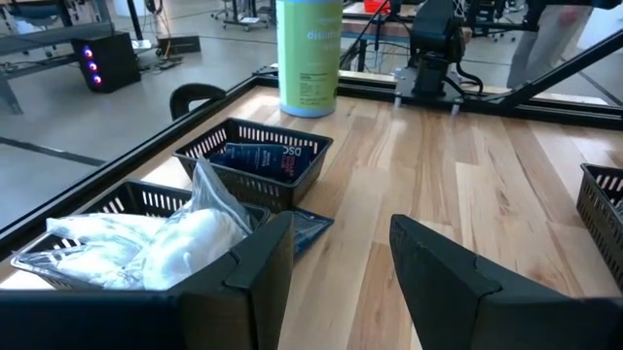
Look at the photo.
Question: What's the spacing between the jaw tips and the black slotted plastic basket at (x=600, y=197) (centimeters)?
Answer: 33.3 cm.

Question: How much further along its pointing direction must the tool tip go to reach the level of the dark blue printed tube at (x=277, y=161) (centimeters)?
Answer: 26.5 cm.

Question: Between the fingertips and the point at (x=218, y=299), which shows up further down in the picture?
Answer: The point at (x=218, y=299).

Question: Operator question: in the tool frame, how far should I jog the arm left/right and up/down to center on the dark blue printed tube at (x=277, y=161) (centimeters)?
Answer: Left by 5.4 cm, down by 5.5 cm.

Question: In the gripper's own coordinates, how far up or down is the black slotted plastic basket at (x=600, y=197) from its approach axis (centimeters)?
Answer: Down by 6.7 cm.

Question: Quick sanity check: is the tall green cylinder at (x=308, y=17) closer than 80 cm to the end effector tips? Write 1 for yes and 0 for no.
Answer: 1

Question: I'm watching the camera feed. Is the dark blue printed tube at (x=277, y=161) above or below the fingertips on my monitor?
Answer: Above.

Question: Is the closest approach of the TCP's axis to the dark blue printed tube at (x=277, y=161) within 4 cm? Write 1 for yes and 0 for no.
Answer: 0

